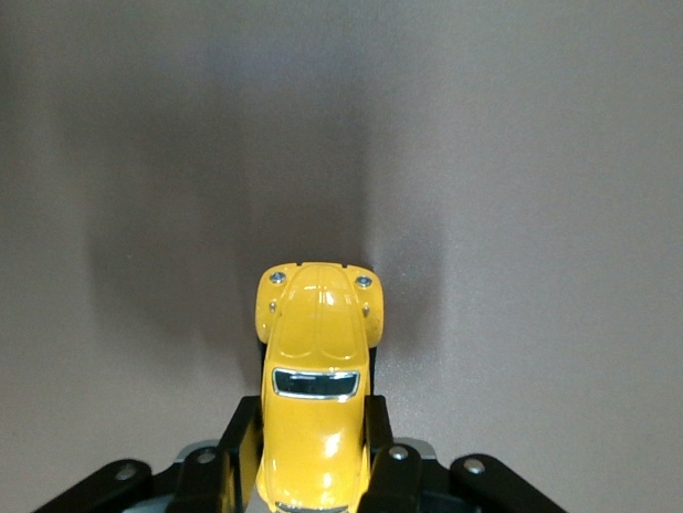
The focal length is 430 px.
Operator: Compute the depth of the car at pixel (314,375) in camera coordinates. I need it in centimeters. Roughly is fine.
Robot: I'd say 13 cm.
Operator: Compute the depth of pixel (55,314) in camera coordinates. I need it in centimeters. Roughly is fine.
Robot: I'd say 17 cm.
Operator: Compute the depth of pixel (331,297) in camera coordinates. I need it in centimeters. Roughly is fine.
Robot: I'd say 14 cm.
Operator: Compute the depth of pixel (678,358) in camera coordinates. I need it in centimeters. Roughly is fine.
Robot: I'd say 17 cm.
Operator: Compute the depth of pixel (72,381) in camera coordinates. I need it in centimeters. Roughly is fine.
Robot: I'd say 17 cm.
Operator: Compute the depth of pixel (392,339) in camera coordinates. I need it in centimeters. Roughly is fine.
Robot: I'd say 17 cm.
